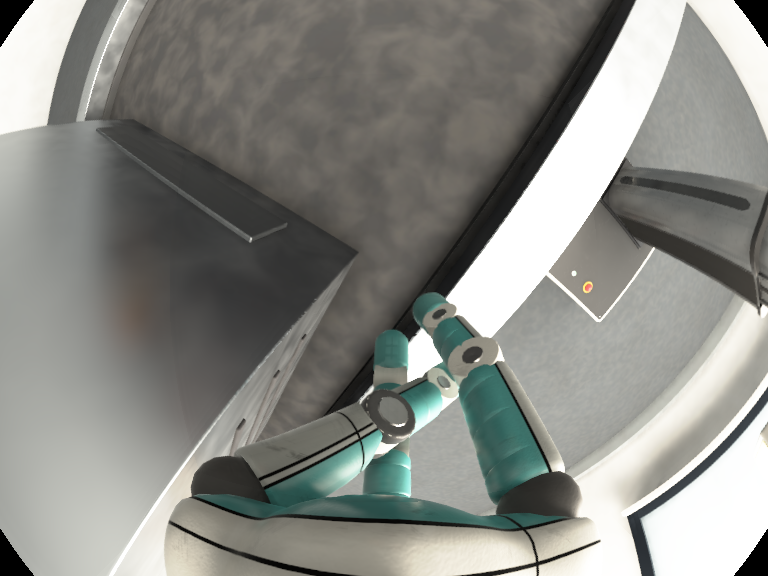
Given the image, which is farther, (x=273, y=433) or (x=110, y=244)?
(x=273, y=433)

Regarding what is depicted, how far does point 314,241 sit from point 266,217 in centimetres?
5.9

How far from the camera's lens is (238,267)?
186mm

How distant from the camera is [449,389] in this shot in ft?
0.33

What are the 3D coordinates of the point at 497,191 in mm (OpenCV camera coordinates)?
(120, -102, 260)

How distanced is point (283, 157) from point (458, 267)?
0.25 metres

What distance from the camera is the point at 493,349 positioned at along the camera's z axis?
0.08 metres

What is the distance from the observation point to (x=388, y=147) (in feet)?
0.92

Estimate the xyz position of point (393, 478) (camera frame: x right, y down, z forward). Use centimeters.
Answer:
(0.4, 7.2, 8.6)

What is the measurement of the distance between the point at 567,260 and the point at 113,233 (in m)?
1.14

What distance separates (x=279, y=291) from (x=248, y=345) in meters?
0.06

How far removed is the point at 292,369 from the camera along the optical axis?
39.3 cm

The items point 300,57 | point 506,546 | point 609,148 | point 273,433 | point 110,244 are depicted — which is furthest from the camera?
point 273,433

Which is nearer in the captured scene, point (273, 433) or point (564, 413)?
point (273, 433)

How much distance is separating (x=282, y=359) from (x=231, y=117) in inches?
12.97

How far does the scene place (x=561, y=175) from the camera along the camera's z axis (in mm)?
197

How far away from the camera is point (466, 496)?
2040 mm

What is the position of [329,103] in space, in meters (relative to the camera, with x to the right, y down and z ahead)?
(-0.064, -0.217, 0.266)

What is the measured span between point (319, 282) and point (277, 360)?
7.8 centimetres

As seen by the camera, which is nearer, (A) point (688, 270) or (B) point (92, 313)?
(B) point (92, 313)

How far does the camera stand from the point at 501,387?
0.211ft

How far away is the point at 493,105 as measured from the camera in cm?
23.8

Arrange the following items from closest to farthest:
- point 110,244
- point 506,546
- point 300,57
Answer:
1. point 506,546
2. point 110,244
3. point 300,57
